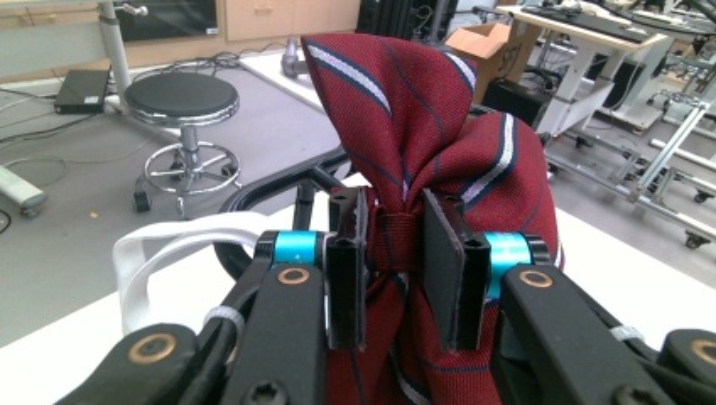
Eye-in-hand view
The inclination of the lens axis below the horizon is 34 deg.
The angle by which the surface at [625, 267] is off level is 0 deg.
